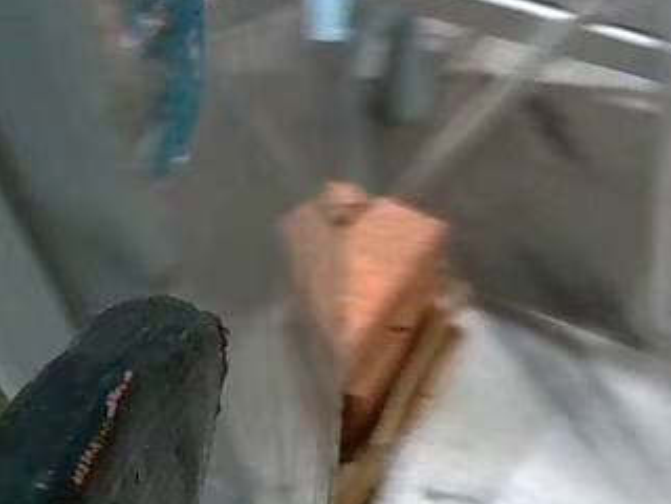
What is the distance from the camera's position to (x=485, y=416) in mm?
954

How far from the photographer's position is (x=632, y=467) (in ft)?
2.955

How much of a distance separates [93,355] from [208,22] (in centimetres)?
25.5

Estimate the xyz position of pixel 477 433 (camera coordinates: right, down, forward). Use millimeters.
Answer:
(160, 204, 941)

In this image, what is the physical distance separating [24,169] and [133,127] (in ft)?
0.107

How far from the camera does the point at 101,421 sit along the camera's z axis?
70 millimetres

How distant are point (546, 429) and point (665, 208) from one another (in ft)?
0.917

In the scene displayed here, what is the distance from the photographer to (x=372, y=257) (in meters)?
0.862

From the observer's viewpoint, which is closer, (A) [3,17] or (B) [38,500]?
(B) [38,500]

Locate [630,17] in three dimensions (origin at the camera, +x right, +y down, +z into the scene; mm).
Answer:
(275, -219, 772)

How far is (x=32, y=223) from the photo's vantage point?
0.267m

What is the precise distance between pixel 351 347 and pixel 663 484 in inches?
15.29

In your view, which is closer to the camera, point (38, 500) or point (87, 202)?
point (38, 500)

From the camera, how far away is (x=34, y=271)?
10.99 inches

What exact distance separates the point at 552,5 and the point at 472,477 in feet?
1.631

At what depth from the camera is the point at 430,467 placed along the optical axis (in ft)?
3.015

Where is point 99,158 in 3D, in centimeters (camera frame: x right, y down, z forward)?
(-6.7, -2.7, 25.4)

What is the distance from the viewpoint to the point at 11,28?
0.737 feet

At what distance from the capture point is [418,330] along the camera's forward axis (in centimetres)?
92.9

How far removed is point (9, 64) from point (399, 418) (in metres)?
0.735
